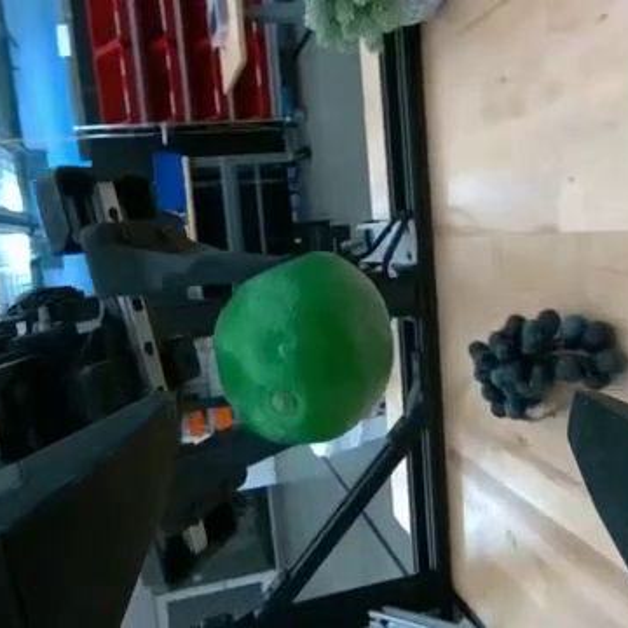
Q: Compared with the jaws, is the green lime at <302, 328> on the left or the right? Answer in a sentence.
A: Compared with the jaws, the green lime at <302, 328> is off to the left.
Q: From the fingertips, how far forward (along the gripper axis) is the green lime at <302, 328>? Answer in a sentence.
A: In the gripper's forward direction, the gap from the tips to the green lime at <302, 328> measures 7.1 centimetres.
